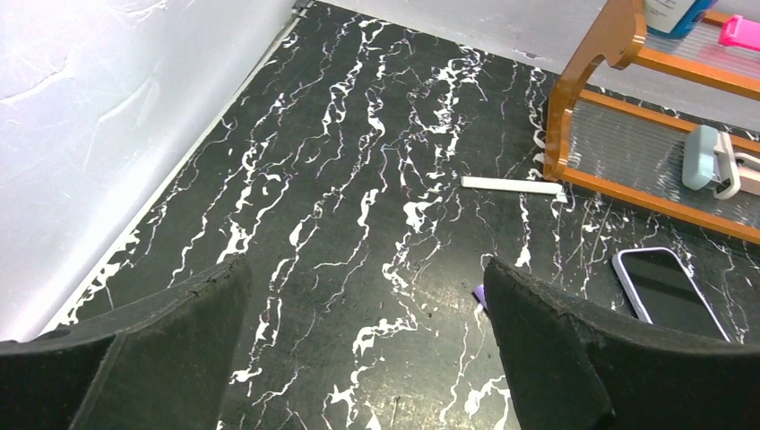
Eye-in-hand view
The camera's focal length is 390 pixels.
Q1. How far away along the pointing direction is the phone at [666, 297] from the gripper fingertips? (in cm) Answer in JSON.
A1. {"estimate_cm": 10.7}

Q2. Which direction, left or right, aligns the end effector with the phone at [666, 297]? Answer in JSON.
A2. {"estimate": "right"}

